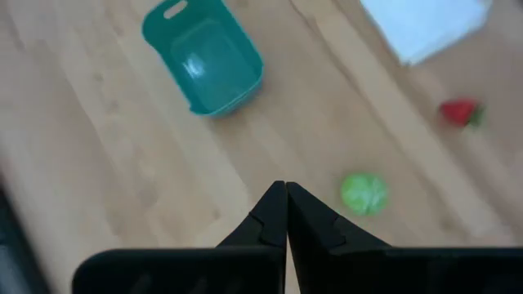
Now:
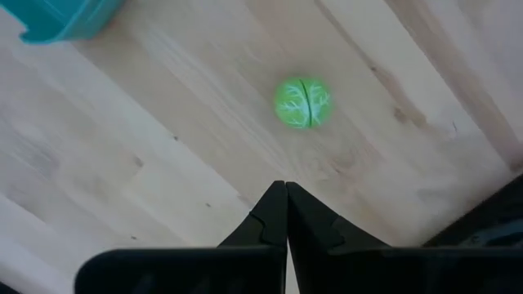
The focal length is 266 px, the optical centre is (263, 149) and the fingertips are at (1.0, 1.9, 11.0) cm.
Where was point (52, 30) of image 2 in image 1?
[202, 110]
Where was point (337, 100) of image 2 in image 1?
[390, 199]
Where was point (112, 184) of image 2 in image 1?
[189, 226]
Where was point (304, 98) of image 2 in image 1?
[367, 188]
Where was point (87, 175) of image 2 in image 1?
[172, 214]
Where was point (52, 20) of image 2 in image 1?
[201, 104]
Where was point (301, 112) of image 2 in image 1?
[362, 199]
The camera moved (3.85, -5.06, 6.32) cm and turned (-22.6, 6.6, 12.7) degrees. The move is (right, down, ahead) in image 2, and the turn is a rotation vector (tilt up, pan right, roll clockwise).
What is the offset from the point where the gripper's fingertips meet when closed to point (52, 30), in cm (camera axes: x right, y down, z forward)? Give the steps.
Same point in image 1: (202, 110)
Lens distortion: small
Without the rotation = (202, 110) rotated by (22.6, -6.6, -12.7) degrees = (136, 9)
Disparity in x = 136 - 52 = 84 px
Pixels from centre = 136 - 263 = -127 px
Depth = (focal length · move right - pixels from centre · move ahead) / disparity = (266 · 3.85 - (-127) · 6.32) / 84 = (1024.1 - (-802.64)) / 84 = 1826.74 / 84 = 21.7 cm
Right of the camera ≈ -17.5 cm
Down from the camera ≈ -9.9 cm
Offset = (right, down, depth) - fingertips = (-17.5, -9.9, 21.7) - (1.0, 1.9, 11.0) = (-18.5, -11.8, 10.7) cm
Between the fingers? no
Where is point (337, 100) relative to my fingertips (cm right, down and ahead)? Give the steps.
Same point in image 1: (390, 199)
Lens distortion: small
Without the rotation = (390, 199) rotated by (22.6, -6.6, -12.7) degrees = (353, 68)
Disparity in y = 68 - 100 = -32 px
Pixels from centre = 68 - 149 = -81 px
Depth = (focal length · move down - pixels from centre · move ahead) / disparity = (266 · (-5.06) - (-81) · 6.32) / (-32) = (-1345.96 - (-511.92)) / (-32) = -834.04 / (-32) = 26.1 cm
Right of the camera = (x - centre x) · depth / focal length = (337 - 263) · 26.1 / 266 = 7.3 cm
Down from the camera = (y - centre y) · depth / focal length = (100 - 149) · 26.1 / 266 = -4.8 cm
Offset = (right, down, depth) - fingertips = (7.3, -4.8, 26.1) - (1.0, 1.9, 11.0) = (6.3, -6.7, 15.1) cm
Between the fingers? no
